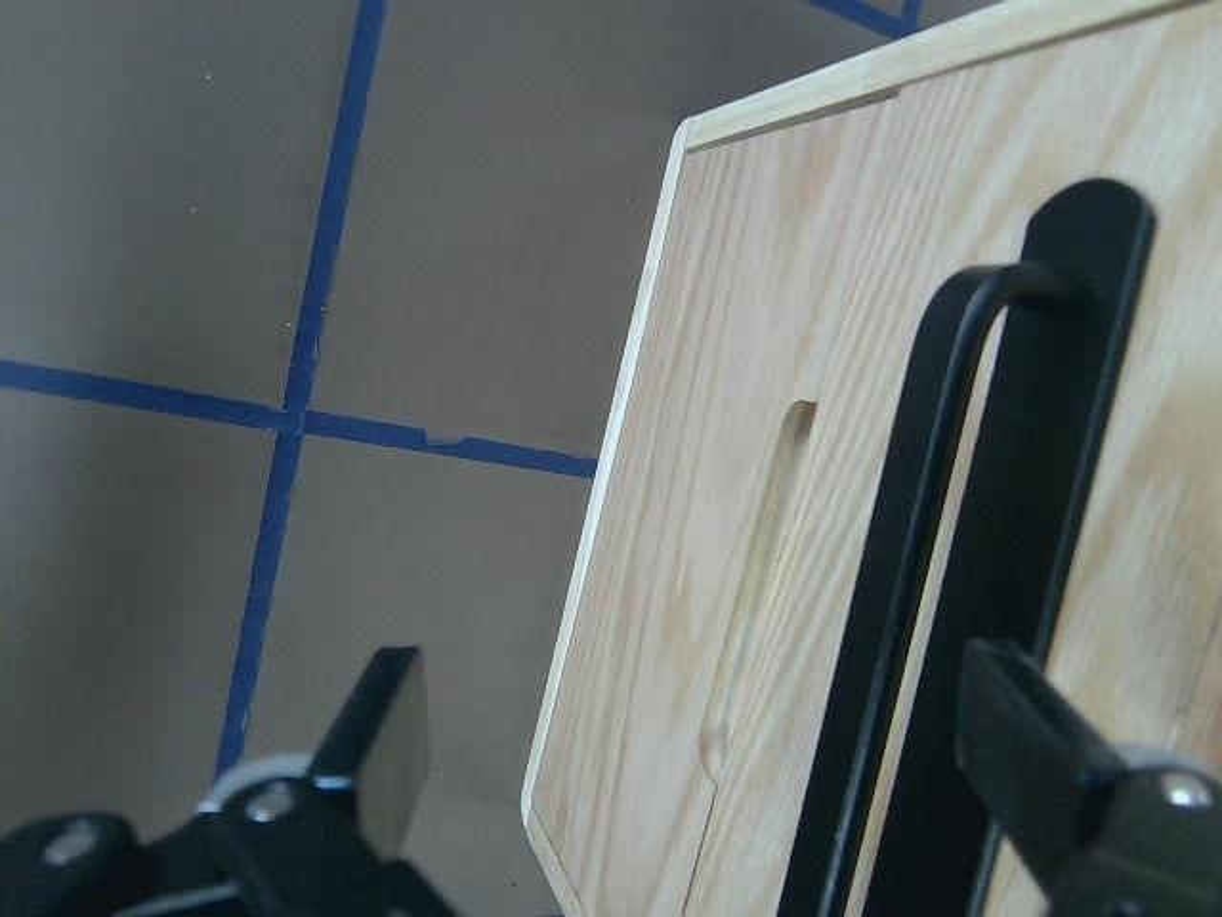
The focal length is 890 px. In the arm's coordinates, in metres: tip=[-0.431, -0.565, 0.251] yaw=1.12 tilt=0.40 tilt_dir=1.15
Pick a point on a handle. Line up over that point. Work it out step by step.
Handle: at (1072, 291)
Going straight down, the gripper lands at: (445, 450)
Error right in the picture: about 0.076 m
Error up in the picture: about 0.065 m
Picture right, in the arm's axes = (cos(yaw), sin(yaw)) = (cos(1.12), sin(1.12)) = (0.436, 0.900)
Picture up, in the arm's axes = (-sin(yaw), cos(yaw)) = (-0.900, 0.436)
Move = error right * picture right + error up * picture up = 0.076 * (0.436, 0.900) + 0.065 * (-0.900, 0.436) = (-0.025, 0.097) m
New position = tip + move = (-0.431, -0.565) + (-0.025, 0.097) = (-0.456, -0.468) m
Distance to move = sqrt((-0.025)^2 + 0.097^2) = 0.100 m
Already lined up (within 0.02 m)? 0.100 >= 0.02, so no
